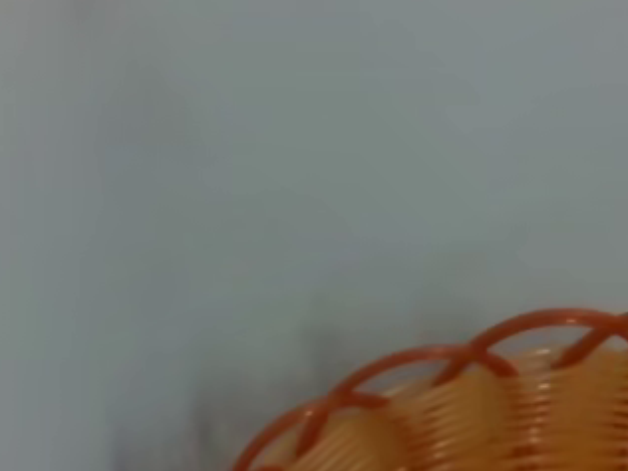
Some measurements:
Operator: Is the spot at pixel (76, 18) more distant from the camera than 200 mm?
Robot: yes
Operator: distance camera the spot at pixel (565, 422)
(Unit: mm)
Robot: 273 mm
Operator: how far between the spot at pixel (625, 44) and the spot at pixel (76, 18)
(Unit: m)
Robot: 0.138 m
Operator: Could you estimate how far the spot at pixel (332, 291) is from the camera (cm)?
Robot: 29.7 cm
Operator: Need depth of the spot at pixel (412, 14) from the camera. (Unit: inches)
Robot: 12.4 in
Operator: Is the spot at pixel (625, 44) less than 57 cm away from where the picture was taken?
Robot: yes
